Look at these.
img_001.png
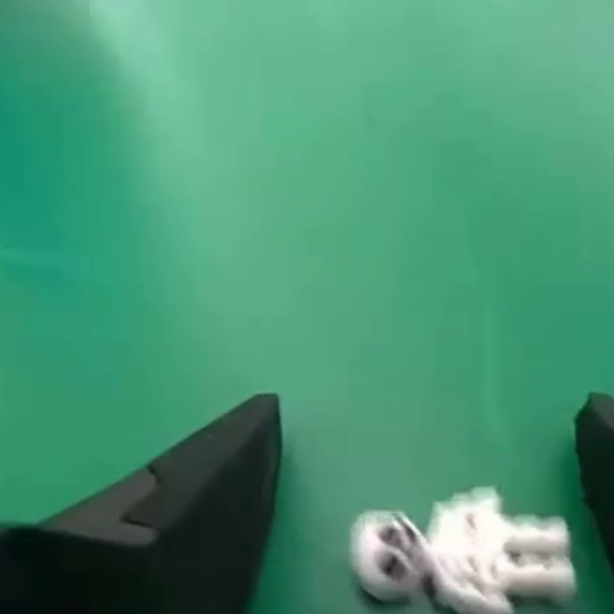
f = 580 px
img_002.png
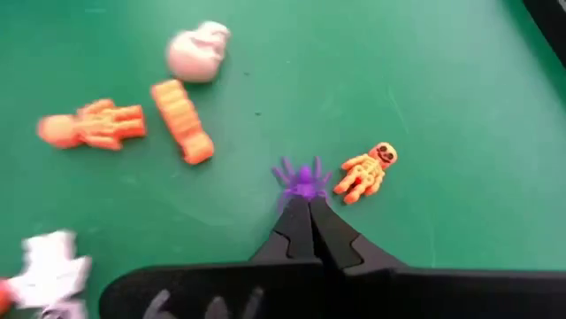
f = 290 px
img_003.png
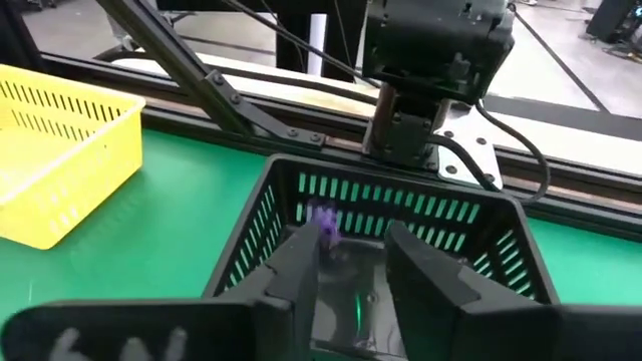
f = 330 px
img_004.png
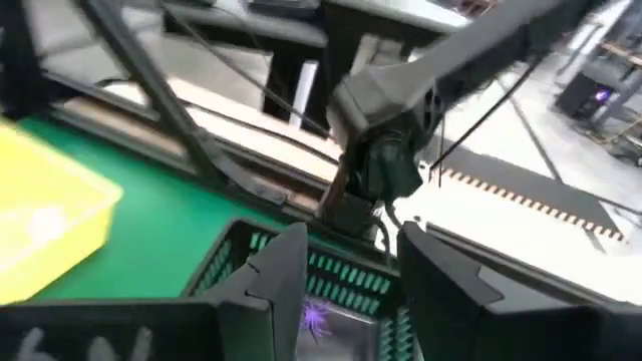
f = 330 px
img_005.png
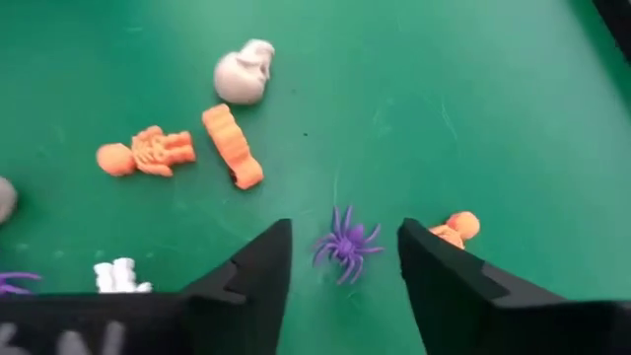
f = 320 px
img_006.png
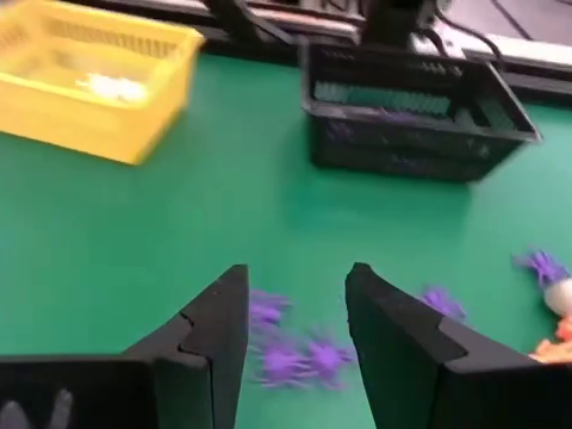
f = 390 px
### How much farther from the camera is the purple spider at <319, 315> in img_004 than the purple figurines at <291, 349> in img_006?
66 millimeters

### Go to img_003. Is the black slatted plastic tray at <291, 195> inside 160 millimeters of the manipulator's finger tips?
yes

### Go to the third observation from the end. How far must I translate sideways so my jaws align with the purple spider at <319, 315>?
left 13 millimeters

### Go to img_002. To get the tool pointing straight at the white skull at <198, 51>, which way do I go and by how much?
left 50 millimeters / up 56 millimeters

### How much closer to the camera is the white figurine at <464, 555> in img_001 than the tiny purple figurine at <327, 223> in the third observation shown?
119 millimeters

